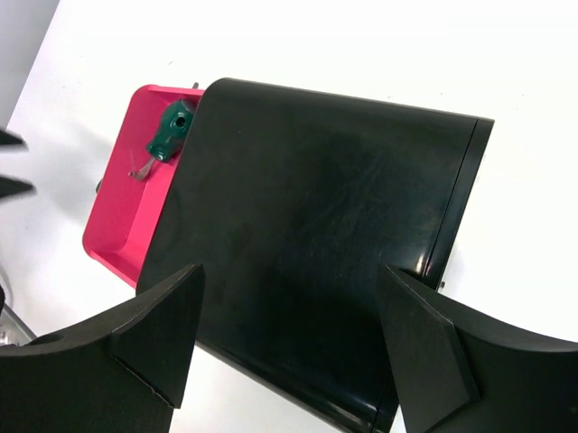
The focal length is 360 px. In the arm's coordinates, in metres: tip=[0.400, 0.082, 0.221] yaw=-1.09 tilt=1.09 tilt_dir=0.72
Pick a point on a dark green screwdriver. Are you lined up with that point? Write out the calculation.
Dark green screwdriver: at (169, 132)
Going straight down, the gripper lands at: (330, 276)
Gap right in the image ≈ -0.157 m
Gap up in the image ≈ 0.131 m
Image right, in the arm's axes = (cos(yaw), sin(yaw)) = (cos(-1.09), sin(-1.09)) = (0.462, -0.887)
Image up, in the arm's axes = (-sin(yaw), cos(yaw)) = (0.887, 0.462)
Move = gap right × image right + gap up × image up = -0.157 × (0.462, -0.887) + 0.131 × (0.887, 0.462) = (0.044, 0.200) m
Target = tip + move = (0.400, 0.082) + (0.044, 0.200) = (0.444, 0.282) m
Length of the move = √(0.044² + 0.200²) = 0.205 m
Lined up (within 0.02 m)? 0.205 ≥ 0.02, so no
